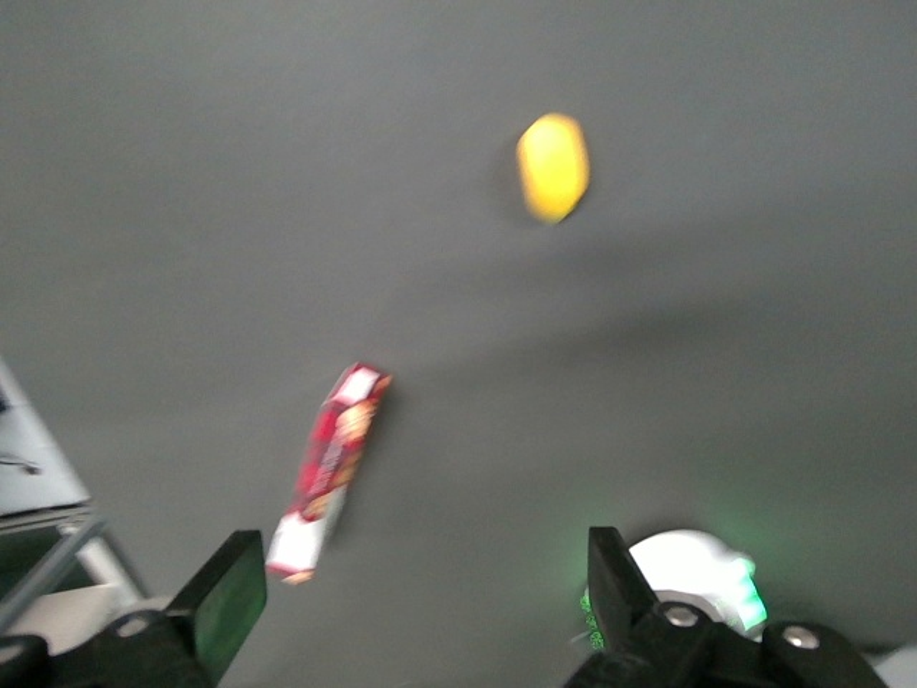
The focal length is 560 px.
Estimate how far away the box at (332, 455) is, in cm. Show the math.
Actual span: about 21.1 cm
Endpoints: (285, 578), (367, 365)
Span in pixels = sqrt((367 - 285)^2 + (578 - 365)^2) = 228 px
Depth = focal length * actual span / span in pixels = 560 * 21.1 / 228 = 51.8 cm
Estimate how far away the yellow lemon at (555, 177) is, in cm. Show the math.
Actual span: about 7.9 cm
Endpoints: (544, 116), (564, 220)
Span in pixels = sqrt((564 - 544)^2 + (220 - 116)^2) = 106 px
Depth = focal length * actual span / span in pixels = 560 * 7.9 / 106 = 41.7 cm
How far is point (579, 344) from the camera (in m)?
0.51
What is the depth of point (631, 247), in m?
0.47
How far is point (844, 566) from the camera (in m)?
0.60
